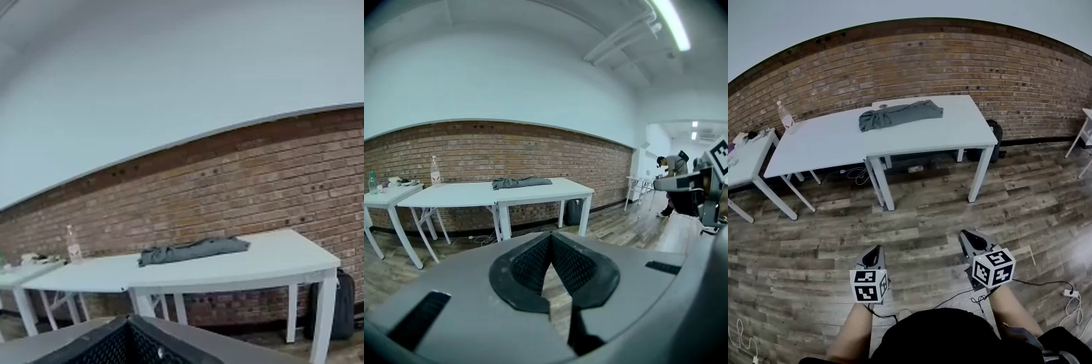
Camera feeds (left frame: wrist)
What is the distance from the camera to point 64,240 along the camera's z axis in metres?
1.495

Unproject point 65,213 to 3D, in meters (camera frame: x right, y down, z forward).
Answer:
(-1.022, 0.250, 1.512)

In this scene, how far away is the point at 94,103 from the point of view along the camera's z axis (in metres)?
1.372

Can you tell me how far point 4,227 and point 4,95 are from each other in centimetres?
157.5

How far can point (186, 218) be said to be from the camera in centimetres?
134.3

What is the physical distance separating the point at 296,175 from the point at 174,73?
3.302 feet

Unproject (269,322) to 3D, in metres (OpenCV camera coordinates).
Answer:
(0.680, 0.945, 1.185)

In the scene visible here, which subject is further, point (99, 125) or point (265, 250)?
point (99, 125)

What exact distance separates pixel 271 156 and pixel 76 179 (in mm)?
1485

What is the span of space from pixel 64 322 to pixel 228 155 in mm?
2193

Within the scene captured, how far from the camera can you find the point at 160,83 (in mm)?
1296

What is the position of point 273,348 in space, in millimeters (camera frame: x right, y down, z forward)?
(668, 1018, 1000)

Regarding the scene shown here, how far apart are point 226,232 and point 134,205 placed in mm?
674

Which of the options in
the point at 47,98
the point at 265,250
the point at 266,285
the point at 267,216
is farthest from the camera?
the point at 47,98

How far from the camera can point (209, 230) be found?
1.311 m

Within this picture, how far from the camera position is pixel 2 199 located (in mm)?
1517

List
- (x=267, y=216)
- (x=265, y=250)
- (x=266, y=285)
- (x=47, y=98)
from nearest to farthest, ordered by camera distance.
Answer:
(x=266, y=285) < (x=265, y=250) < (x=267, y=216) < (x=47, y=98)

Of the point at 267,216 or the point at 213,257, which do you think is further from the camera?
the point at 267,216

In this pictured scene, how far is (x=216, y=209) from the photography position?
1.318 meters

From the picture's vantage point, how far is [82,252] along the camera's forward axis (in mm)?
1454

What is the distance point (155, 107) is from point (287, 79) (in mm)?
840

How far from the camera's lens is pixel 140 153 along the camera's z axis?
1.303 meters
